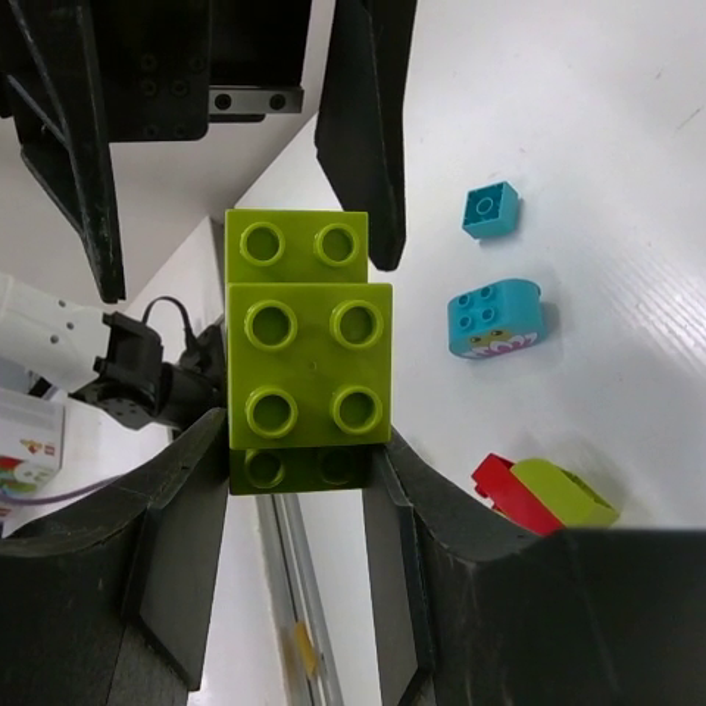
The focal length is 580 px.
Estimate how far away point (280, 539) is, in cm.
48.1
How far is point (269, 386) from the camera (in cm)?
11.3
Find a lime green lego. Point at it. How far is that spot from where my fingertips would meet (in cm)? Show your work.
Where the fingertips would meet: pixel (296, 423), depth ≈ 14.9 cm
Lime green lego: pixel (568, 499), depth ≈ 29.2 cm
Forward = object depth − fingertip depth = 29.2 − 14.9 = 14.3 cm
Right of the fingertips ≈ 13.3 cm
Down from the fingertips ≈ 5.8 cm
Total distance = √(forward² + right² + down²) = √(14.3² + 13.3² + 5.8²) = 20.4 cm
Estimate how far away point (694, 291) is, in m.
0.311
